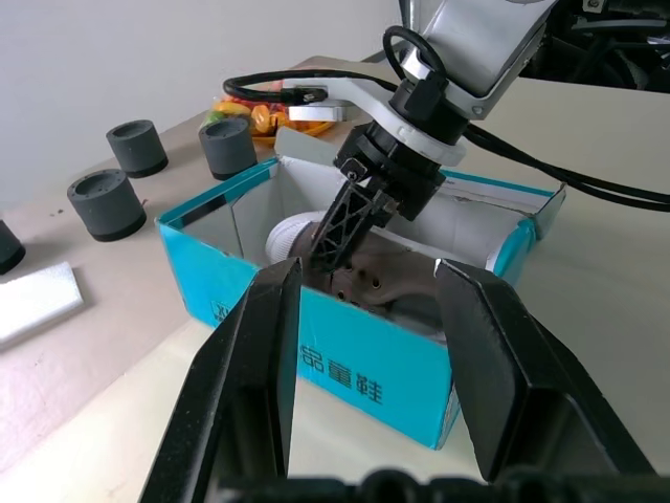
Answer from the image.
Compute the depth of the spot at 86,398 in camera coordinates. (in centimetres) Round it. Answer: 31 cm.
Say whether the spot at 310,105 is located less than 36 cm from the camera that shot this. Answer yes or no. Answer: Yes.
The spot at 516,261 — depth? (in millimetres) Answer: 257 mm.
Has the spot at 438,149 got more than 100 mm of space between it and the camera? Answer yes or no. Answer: Yes.
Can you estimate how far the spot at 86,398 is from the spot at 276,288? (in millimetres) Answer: 312 mm.
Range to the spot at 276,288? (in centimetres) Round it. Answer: 8 cm.
